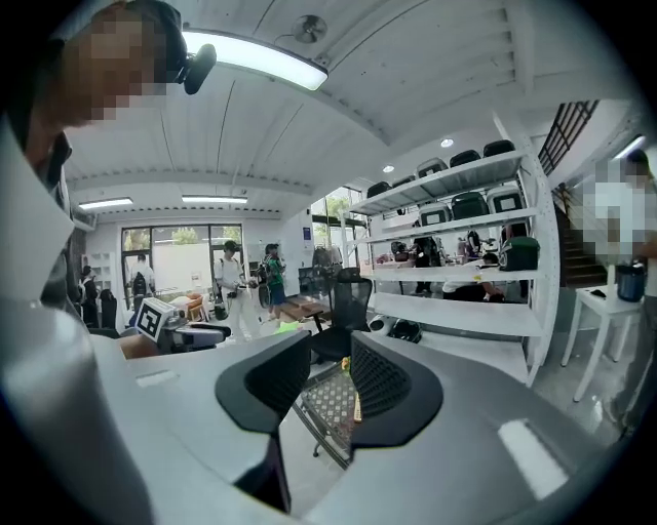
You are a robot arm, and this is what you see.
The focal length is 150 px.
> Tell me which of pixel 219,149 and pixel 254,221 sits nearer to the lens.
It's pixel 219,149.
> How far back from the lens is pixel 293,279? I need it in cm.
491 cm from the camera.
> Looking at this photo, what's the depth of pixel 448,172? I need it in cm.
98 cm or so.
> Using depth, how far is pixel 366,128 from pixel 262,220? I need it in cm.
Somewhere around 408 cm.
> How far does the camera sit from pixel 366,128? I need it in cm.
152 cm.
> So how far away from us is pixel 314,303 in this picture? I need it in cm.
Roughly 393 cm.
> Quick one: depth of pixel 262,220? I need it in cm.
About 464 cm from the camera.
